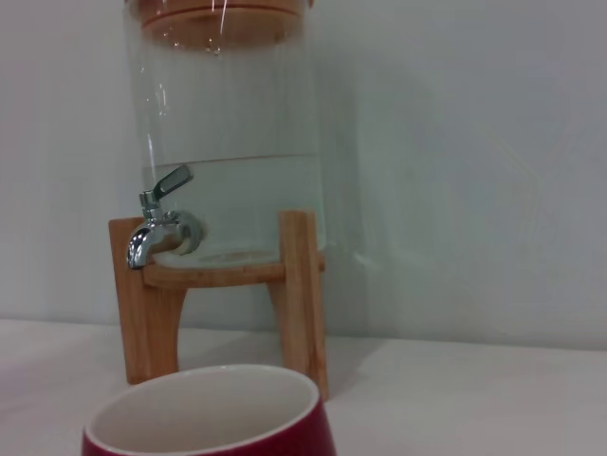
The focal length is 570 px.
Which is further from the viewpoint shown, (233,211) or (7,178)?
(7,178)

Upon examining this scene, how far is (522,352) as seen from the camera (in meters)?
0.507

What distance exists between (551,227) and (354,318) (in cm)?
20.9

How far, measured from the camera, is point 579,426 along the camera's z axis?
358mm

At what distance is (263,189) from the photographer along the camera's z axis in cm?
44.1

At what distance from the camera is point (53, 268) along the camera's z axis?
0.765 m

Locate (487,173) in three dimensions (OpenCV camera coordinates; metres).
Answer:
(0.159, -0.052, 0.517)

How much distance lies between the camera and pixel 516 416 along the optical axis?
0.379 m

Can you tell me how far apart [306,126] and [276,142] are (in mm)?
33

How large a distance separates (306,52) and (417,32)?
0.402 ft

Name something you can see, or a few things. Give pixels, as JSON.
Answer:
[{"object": "glass water dispenser", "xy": [232, 142]}]

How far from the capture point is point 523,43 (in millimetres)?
491

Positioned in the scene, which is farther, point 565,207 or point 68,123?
point 68,123

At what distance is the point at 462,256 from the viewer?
53.7 centimetres

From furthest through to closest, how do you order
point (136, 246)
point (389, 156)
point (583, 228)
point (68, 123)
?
point (68, 123)
point (389, 156)
point (583, 228)
point (136, 246)

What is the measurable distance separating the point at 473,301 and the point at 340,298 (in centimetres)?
13.3

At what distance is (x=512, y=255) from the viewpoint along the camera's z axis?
51.9 centimetres

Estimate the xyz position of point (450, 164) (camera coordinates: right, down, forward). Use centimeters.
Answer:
(12.9, -6.1, 52.9)
